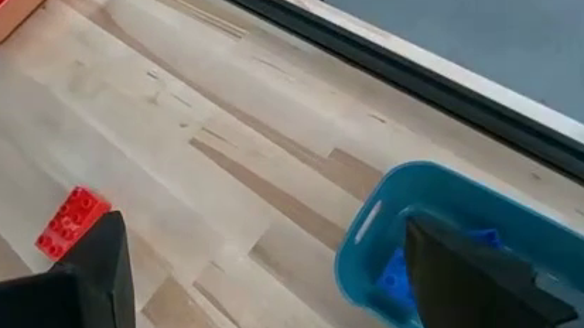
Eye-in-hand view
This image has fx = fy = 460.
Q: how far away is pixel column 55, row 218 from the camera in this shot
A: around 0.40 m
Q: Find the depth of pixel column 249, row 64.
A: around 0.43 m
Q: Between pixel column 129, row 0 and pixel column 55, row 218, how far is it?
A: around 0.25 m
Q: How much farther off is pixel column 129, row 0 than pixel column 563, row 314?
A: around 0.44 m
